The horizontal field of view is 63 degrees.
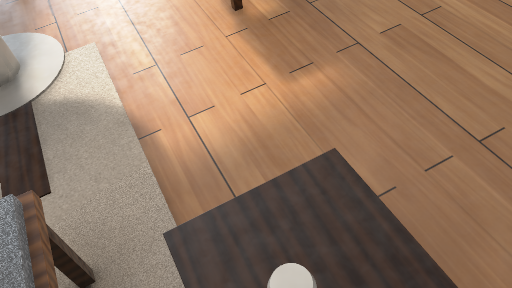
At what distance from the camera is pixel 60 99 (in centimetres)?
199.6

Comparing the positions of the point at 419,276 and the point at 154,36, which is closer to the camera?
the point at 419,276

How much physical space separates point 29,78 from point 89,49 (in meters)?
0.334

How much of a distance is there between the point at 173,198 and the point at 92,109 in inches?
26.52

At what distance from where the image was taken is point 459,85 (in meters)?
1.782

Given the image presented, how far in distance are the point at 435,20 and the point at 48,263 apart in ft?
6.543

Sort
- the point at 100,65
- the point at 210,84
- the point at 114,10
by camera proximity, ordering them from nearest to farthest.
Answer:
the point at 210,84
the point at 100,65
the point at 114,10

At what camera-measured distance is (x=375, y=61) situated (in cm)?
194.2

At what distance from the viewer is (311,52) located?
2037 mm

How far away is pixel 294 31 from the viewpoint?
7.093 feet

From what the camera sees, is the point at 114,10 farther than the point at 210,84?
Yes

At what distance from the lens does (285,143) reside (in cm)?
168.4

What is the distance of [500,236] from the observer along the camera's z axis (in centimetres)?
133.5

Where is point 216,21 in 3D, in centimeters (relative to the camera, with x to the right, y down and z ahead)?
(-21.9, -67.8, 230.2)

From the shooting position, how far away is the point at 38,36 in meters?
2.353

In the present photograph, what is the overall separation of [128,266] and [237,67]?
1.061 meters

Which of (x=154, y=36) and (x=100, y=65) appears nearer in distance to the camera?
(x=100, y=65)

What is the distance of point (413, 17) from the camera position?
83.64 inches

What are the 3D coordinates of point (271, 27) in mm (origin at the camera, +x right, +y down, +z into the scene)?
(82, -618, 2208)

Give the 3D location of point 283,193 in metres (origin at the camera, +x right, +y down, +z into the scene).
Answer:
(0.069, 0.125, 1.047)

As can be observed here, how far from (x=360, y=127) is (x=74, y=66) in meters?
1.479

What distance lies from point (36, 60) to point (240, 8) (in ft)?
3.714

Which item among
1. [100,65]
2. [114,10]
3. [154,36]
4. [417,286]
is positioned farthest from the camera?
[114,10]
